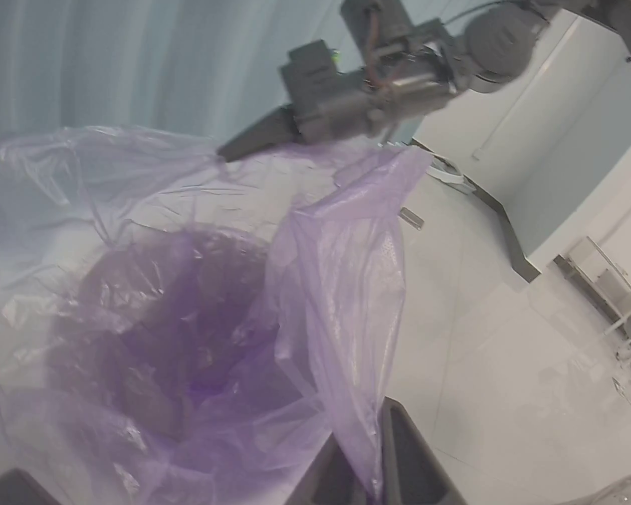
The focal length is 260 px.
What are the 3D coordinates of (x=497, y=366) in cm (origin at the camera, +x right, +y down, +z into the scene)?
(49.8, 32.1, 56.9)

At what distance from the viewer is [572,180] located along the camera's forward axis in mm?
992

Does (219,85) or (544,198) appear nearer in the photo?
(219,85)

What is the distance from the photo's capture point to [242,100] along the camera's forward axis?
1.971 feet

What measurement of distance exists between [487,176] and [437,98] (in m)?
2.193

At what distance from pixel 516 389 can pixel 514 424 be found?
123 millimetres

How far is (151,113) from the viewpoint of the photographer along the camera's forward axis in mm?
452

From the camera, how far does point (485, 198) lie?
1856 millimetres

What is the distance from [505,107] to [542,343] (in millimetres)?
1847

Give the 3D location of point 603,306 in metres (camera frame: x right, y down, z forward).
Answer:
(2.558, 0.460, 1.414)

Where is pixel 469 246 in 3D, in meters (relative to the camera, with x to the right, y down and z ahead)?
(0.699, -0.035, 1.057)

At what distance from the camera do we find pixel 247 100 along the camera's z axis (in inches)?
23.78

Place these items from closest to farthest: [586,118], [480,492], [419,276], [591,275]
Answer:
[480,492] < [419,276] < [586,118] < [591,275]

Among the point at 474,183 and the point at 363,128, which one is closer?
the point at 363,128

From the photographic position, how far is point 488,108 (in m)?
1.620

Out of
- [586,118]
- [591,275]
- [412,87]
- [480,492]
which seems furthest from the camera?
[591,275]

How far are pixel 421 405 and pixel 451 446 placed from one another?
0.103 metres

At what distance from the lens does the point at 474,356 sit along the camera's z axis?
57.4 centimetres

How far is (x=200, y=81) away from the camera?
43.4 centimetres

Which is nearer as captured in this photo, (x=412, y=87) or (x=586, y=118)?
(x=412, y=87)

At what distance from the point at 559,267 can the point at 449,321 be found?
2068 mm

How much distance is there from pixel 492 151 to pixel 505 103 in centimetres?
41.4

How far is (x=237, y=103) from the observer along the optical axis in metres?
0.602
